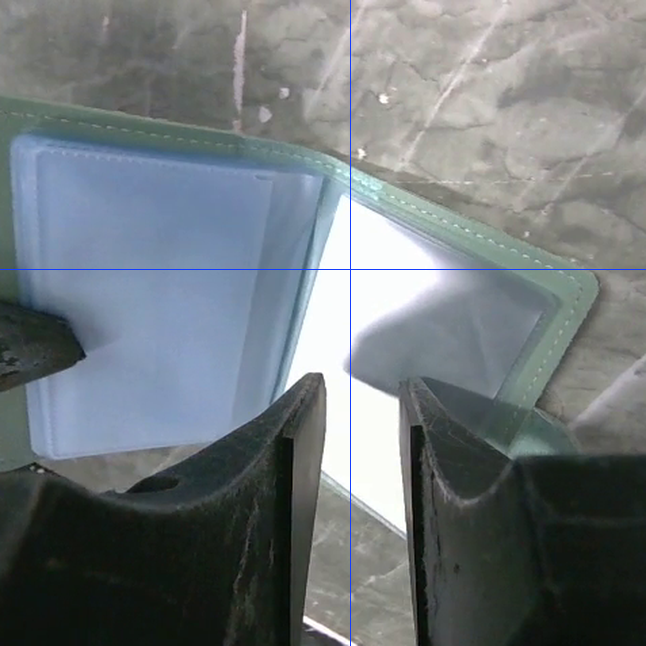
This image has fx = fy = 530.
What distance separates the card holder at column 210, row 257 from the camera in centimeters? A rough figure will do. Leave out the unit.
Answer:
14
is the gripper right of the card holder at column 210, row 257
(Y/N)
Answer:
Y.
